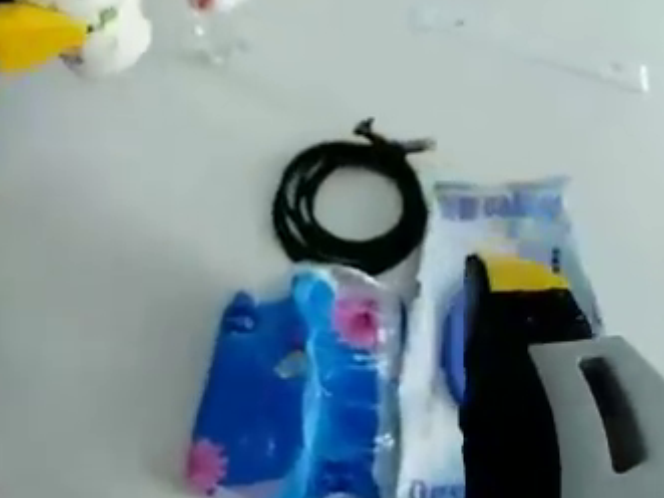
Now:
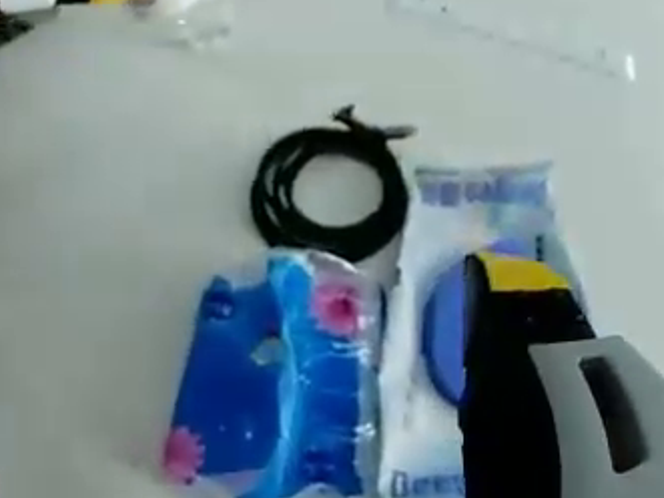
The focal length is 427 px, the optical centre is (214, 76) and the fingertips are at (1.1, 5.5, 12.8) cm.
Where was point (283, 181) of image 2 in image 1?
[305, 194]
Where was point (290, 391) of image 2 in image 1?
[314, 403]
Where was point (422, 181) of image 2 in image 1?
[441, 196]
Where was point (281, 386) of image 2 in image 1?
[306, 399]
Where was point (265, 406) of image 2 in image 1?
[288, 418]
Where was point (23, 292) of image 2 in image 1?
[40, 305]
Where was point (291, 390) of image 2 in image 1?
[315, 403]
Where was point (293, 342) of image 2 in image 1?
[317, 356]
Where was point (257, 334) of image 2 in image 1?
[281, 348]
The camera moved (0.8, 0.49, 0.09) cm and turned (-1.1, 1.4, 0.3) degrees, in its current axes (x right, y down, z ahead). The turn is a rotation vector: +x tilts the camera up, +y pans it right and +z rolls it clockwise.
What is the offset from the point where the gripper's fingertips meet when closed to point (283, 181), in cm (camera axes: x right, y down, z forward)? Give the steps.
Same point in image 1: (305, 194)
Lens distortion: too large to triangulate
Estimated depth: about 27.6 cm
Right of the camera: about 4.6 cm
Down from the camera: about 7.0 cm
Offset = (right, down, depth) - fingertips = (4.6, 7.0, 27.6) - (1.1, 5.5, 12.8) = (3.5, 1.5, 14.8) cm
Between the fingers? no
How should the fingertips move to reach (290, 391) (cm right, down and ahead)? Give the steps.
Same point in image 1: (314, 403)
Lens distortion: too large to triangulate
Estimated depth: about 14.3 cm
Right of the camera: about 3.2 cm
Down from the camera: about 13.4 cm
Offset = (right, down, depth) - fingertips = (3.2, 13.4, 14.3) - (1.1, 5.5, 12.8) = (2.1, 7.9, 1.5) cm
Between the fingers? no
